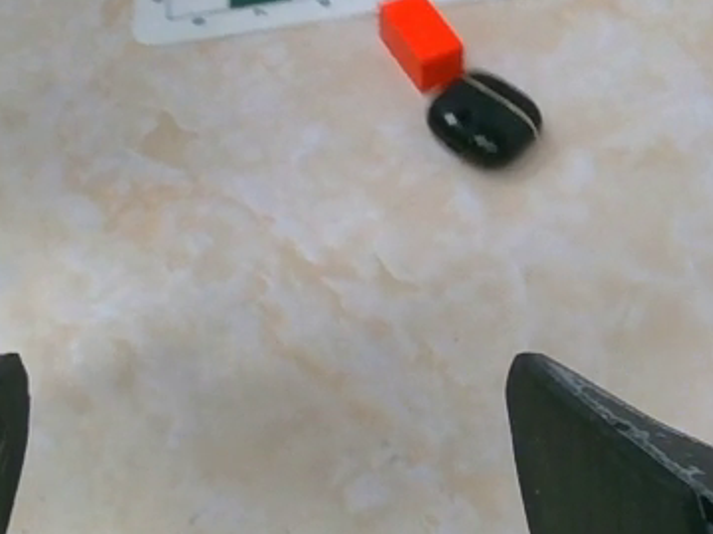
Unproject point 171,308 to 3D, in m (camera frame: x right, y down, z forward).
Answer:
(-0.090, 0.020, 0.411)

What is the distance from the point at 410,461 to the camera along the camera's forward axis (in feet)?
1.201

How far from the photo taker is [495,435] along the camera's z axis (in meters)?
0.369

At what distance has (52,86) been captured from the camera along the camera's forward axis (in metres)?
0.487

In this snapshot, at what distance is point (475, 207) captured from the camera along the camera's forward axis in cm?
42.5

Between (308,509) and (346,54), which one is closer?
(308,509)

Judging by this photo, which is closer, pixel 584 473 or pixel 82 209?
pixel 584 473

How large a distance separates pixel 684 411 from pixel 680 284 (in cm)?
6.0

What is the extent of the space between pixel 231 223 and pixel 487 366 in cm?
14.5

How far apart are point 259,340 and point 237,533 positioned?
87mm

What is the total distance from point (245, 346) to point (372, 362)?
0.195ft

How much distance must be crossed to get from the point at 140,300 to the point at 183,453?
8.2cm

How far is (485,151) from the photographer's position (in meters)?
0.422

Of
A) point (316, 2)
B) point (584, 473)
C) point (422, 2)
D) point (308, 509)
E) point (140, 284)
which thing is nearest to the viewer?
point (584, 473)

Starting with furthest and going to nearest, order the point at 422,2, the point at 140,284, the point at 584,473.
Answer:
the point at 422,2
the point at 140,284
the point at 584,473

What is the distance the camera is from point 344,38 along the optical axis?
19.08 inches

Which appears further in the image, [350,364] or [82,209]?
[82,209]

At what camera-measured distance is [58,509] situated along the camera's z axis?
0.367 metres

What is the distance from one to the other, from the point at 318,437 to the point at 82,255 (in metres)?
0.157

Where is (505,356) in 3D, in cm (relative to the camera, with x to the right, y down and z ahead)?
(6.5, 3.9, 38.7)

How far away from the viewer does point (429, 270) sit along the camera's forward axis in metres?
0.410

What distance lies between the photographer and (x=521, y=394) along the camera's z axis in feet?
0.470

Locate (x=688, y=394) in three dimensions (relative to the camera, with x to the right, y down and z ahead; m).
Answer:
(0.139, 0.053, 0.372)
